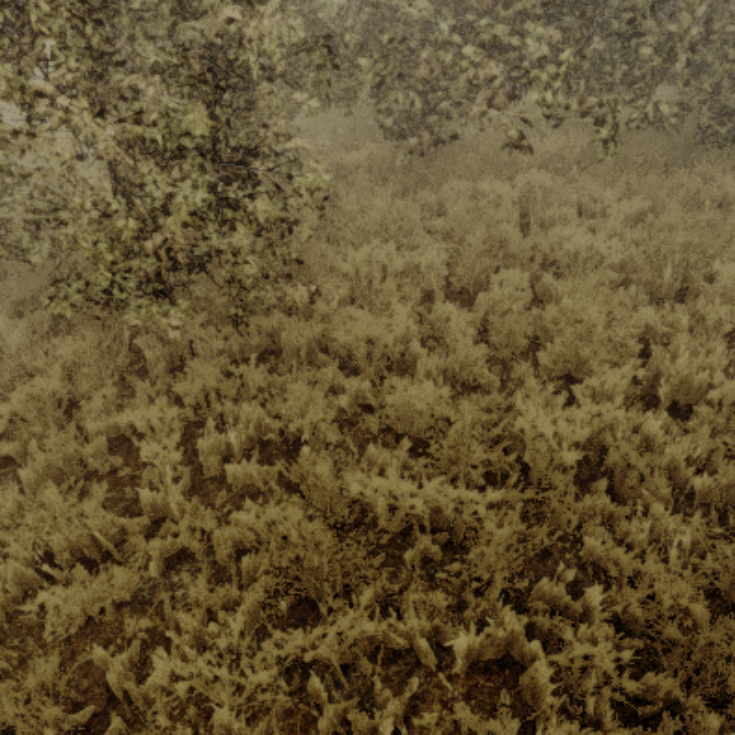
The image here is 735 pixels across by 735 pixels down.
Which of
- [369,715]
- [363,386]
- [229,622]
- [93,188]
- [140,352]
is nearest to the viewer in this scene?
[229,622]

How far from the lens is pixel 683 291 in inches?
266

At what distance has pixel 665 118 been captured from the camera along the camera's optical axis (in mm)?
8102

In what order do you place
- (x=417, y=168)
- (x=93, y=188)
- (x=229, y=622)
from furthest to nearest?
(x=417, y=168)
(x=93, y=188)
(x=229, y=622)

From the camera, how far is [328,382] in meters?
5.41

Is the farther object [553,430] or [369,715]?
[553,430]

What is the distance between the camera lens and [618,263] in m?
6.80

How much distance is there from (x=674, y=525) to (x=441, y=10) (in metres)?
6.67

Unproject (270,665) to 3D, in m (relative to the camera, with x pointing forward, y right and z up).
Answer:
(3.71, -0.61, -1.79)

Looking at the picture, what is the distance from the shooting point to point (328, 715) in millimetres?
3439

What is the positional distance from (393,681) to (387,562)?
768 millimetres

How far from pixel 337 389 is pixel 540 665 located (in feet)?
8.58

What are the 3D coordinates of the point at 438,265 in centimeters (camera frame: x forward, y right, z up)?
(653, 72, 113)

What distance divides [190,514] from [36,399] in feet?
6.46

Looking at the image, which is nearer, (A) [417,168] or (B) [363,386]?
(B) [363,386]

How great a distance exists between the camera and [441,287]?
22.3 ft

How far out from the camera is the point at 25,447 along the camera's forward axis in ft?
15.9

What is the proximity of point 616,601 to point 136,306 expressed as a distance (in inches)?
149

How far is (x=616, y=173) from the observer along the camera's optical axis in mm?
8192

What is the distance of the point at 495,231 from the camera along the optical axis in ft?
21.6

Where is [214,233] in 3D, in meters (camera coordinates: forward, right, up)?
(4.76, -1.28, 1.12)

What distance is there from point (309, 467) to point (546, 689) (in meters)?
1.83

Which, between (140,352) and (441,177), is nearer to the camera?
(140,352)
